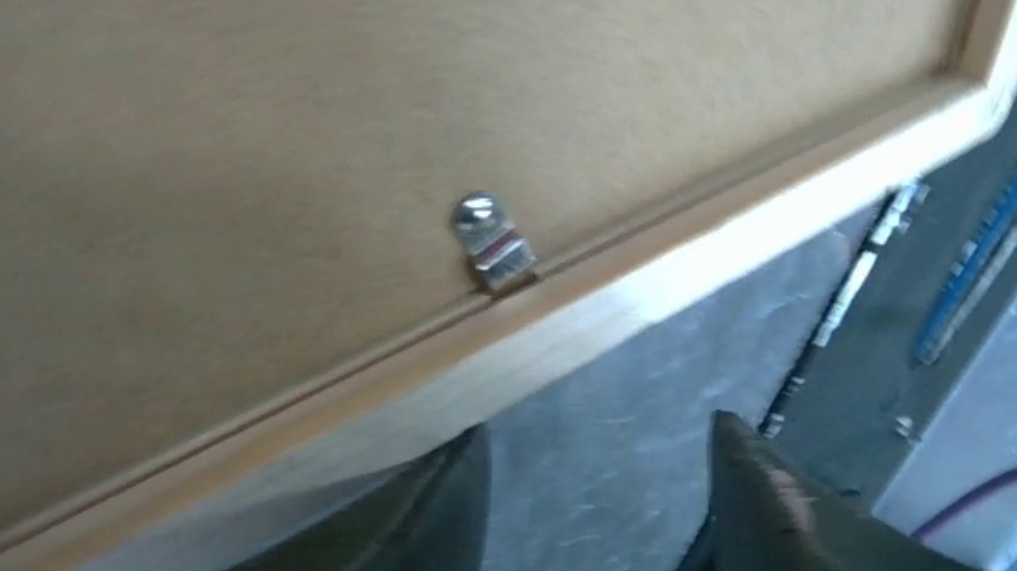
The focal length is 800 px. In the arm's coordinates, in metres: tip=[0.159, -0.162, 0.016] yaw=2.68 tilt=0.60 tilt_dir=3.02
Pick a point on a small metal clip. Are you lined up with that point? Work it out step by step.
Small metal clip: pixel (502, 256)
Going straight down, the gripper lands at: (547, 376)
Gap right in the image ≈ -0.012 m
Gap up in the image ≈ 0.041 m
Image right, in the arm's axes = (cos(yaw), sin(yaw)) = (cos(2.68), sin(2.68)) = (-0.895, 0.445)
Image up, in the arm's axes = (-sin(yaw), cos(yaw)) = (-0.445, -0.895)
Move = gap right * image right + gap up * image up = -0.012 * (-0.895, 0.445) + 0.041 * (-0.445, -0.895) = (-0.008, -0.042) m
New position = tip + move = (0.159, -0.162) + (-0.008, -0.042) = (0.151, -0.204) m
Distance to move = sqrt((-0.008)^2 + (-0.042)^2) = 0.043 m
Lined up (within 0.02 m)? 0.043 >= 0.02, so no
